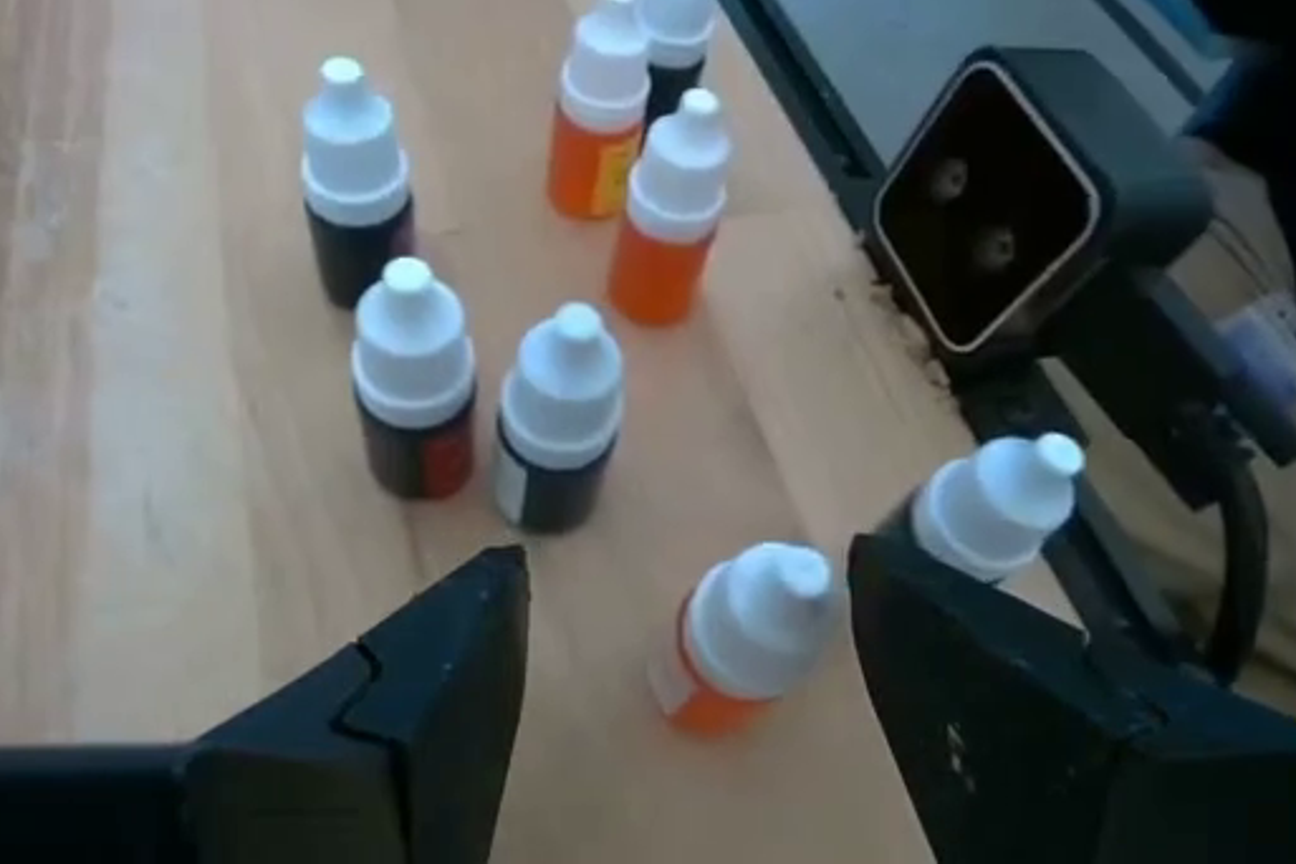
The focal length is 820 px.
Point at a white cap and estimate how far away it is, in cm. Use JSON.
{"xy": [357, 165], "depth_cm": 13.2}
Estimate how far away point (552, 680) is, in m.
0.130
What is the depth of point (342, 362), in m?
0.156
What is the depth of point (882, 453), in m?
0.163
